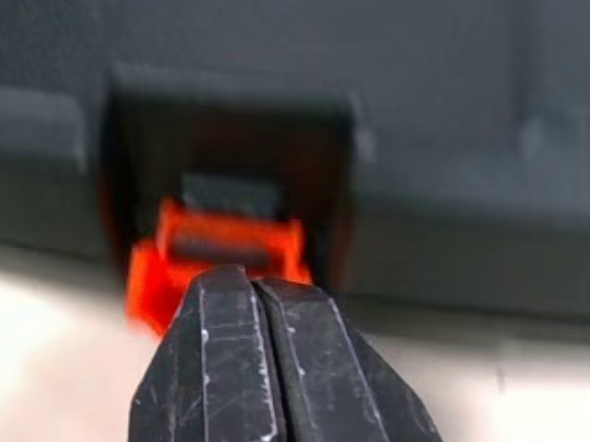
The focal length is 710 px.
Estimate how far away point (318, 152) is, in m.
0.101
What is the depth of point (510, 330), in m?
0.117
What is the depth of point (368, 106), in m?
0.096
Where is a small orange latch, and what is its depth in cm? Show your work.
Position in the image: (173, 268)
Endpoints: (128, 279), (296, 221)
Span in pixels = sqrt((296 - 128)**2 + (279 - 221)**2) = 178 px
True span ~ 2.8 cm
Depth = focal length * true span / span in pixels = 710 * 2.8 / 178 = 11.2 cm
